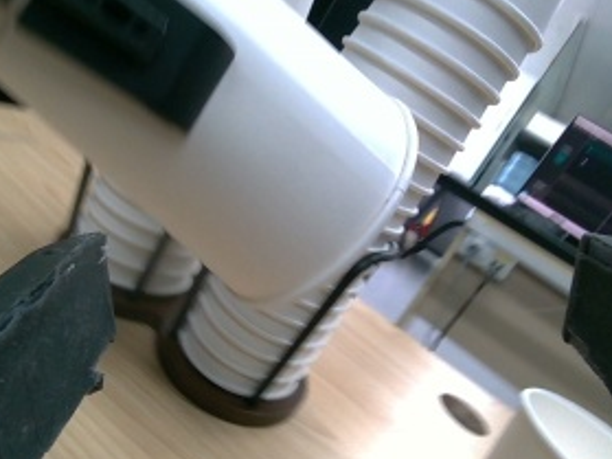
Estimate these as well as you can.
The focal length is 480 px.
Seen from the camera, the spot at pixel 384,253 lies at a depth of 0.257 m.
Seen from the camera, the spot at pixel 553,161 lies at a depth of 1.727 m.
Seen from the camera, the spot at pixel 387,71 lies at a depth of 0.226 m.
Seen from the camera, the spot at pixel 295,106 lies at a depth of 0.122 m.
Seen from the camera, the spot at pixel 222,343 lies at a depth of 0.272 m.
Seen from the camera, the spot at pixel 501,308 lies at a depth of 1.552 m.
